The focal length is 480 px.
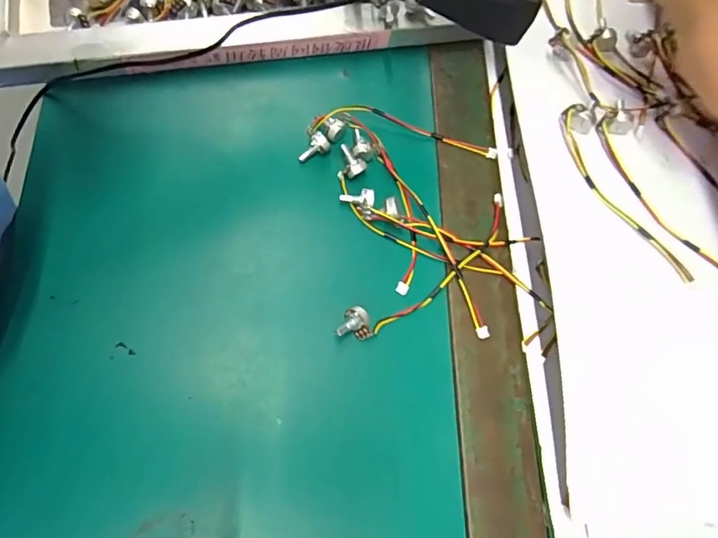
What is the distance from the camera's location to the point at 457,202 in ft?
1.221

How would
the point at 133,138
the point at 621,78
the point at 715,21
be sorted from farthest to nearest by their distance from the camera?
the point at 621,78, the point at 133,138, the point at 715,21

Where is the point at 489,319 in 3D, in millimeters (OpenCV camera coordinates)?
(88, 35, 340)

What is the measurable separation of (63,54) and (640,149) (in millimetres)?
435

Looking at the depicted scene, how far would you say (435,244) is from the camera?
1.161 feet

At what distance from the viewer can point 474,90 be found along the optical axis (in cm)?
40.9

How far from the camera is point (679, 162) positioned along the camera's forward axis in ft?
1.256

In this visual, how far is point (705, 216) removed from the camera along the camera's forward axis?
368mm

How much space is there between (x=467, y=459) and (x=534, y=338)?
0.343 ft

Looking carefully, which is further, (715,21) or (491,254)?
(491,254)

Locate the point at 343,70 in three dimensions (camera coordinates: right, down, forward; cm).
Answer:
(-1.4, -16.3, 39.7)

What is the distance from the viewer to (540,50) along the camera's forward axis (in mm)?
409

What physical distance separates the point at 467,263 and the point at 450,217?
37mm

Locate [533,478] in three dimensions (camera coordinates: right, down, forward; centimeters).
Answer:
(10.9, 13.2, 31.6)

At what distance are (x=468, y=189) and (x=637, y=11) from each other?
0.776ft

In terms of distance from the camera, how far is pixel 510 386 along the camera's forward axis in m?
0.331

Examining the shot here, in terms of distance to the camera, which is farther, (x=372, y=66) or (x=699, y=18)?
(x=372, y=66)

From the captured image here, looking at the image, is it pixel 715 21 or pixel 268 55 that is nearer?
pixel 715 21

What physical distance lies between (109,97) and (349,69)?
0.192 m

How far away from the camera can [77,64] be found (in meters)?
0.339

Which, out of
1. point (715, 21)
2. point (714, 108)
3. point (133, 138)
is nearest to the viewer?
point (715, 21)

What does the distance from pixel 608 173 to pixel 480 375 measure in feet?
0.585

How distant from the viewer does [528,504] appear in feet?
1.010
